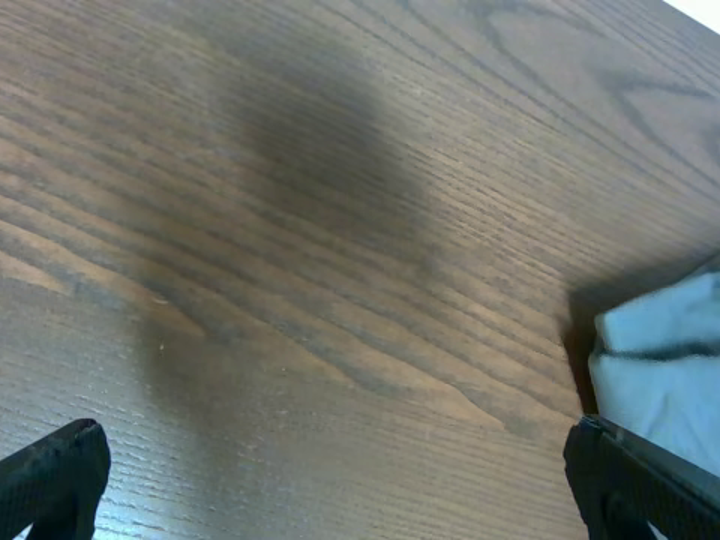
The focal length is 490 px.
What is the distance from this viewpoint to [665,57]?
1.234 ft

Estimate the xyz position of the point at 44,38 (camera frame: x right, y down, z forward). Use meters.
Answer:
(-0.148, -0.109, 0.221)

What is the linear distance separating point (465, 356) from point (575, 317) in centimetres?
8.0

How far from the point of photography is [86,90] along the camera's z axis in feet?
0.729

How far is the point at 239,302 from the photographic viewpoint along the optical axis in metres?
0.227

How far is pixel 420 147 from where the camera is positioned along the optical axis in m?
0.281

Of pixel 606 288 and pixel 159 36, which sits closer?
pixel 159 36

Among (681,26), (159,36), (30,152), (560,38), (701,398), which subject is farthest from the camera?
(681,26)

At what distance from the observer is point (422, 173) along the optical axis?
0.278 m

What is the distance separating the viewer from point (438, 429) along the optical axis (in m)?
0.248

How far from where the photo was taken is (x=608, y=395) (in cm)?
27.4

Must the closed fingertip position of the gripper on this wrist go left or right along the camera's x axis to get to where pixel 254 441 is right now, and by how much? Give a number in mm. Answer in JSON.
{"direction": "left", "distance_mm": 43}

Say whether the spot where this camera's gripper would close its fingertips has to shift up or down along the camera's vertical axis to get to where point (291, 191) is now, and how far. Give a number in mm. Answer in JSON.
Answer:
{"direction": "up", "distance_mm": 74}

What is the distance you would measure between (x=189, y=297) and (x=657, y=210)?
30.9 cm

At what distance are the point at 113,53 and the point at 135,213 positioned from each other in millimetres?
83

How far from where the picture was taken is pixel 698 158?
1.196 ft

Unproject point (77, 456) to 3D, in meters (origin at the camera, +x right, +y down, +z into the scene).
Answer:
(-0.049, 0.033, 0.082)

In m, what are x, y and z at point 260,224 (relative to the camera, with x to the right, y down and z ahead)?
(-0.049, -0.022, 0.238)

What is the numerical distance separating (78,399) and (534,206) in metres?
0.263

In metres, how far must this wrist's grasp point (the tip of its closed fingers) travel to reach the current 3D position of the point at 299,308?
0.144

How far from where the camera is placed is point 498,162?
0.299m

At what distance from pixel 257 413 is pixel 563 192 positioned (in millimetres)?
228

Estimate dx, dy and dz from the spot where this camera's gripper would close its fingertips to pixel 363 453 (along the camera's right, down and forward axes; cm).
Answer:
(0.6, 5.4, 13.7)

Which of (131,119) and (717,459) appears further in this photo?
(717,459)

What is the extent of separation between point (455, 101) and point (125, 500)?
27.0 centimetres

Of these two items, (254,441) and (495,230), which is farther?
(495,230)

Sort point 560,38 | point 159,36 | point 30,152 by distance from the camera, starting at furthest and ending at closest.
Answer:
point 560,38 → point 159,36 → point 30,152
